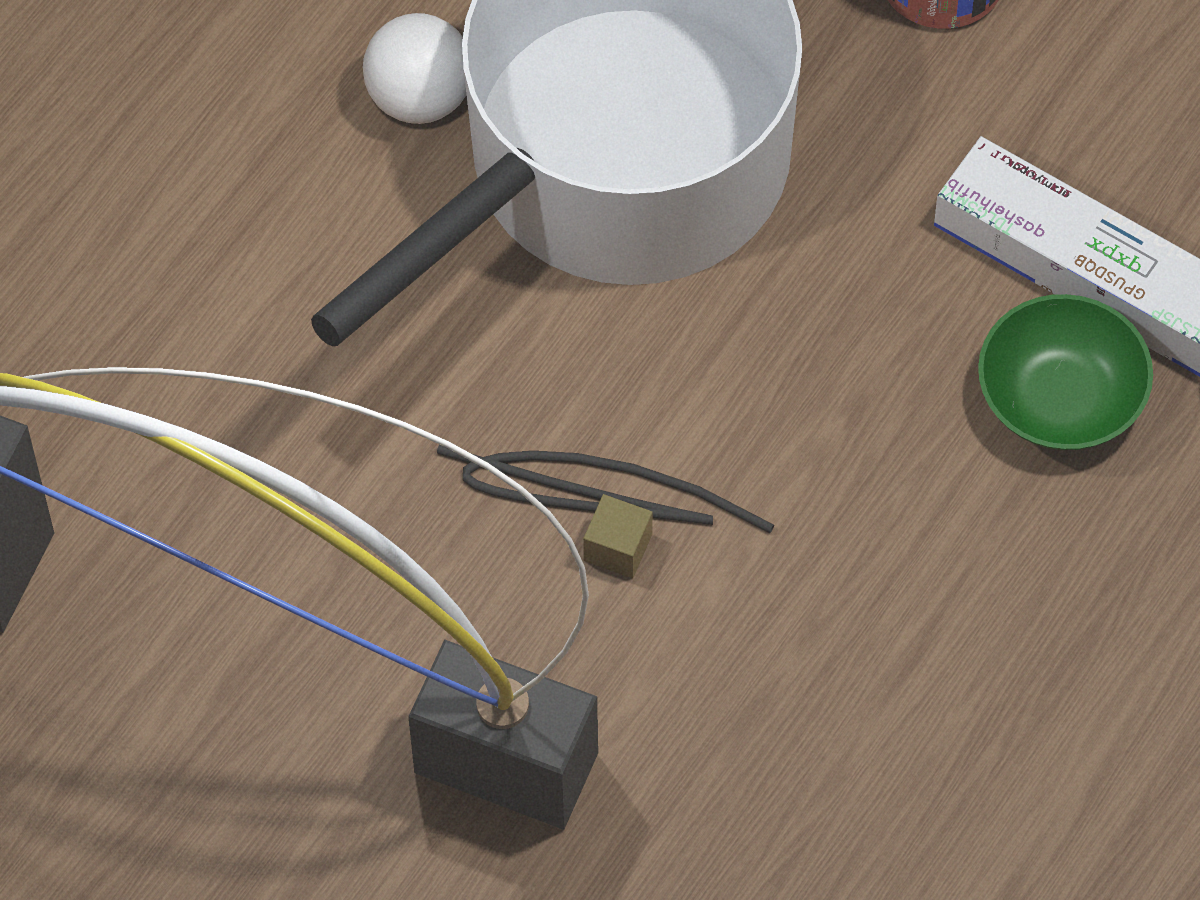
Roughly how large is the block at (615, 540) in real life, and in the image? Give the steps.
Physical size ≈ 4.1 cm
Endpoints: (606, 568), (629, 503)
Apparent size = √((629 - 606)² + (568 - 503)²) = 69 px
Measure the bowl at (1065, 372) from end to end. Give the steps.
Physical size ≈ 10.1 cm
Endpoints: (979, 372), (1152, 372)
Apparent size = 1152 - 979 = 173 px
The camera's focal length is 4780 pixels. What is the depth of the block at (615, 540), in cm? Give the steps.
Depth = focal length · physical size / apparent size = 4780 · 4.1 / 69 = 284.0 cm
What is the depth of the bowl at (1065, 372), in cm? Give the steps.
Depth = focal length · physical size / apparent size = 4780 · 10.1 / 173 = 279.1 cm
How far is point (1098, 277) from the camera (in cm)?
282.3
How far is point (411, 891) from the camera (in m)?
2.693
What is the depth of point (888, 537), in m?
2.790
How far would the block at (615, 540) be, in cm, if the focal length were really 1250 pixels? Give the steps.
Depth = focal length · physical size / apparent size = 1250 · 4.1 / 69 = 74.3 cm
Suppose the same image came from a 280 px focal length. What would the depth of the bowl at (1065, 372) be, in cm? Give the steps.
Depth = focal length · physical size / apparent size = 280 · 10.1 / 173 = 16.3 cm
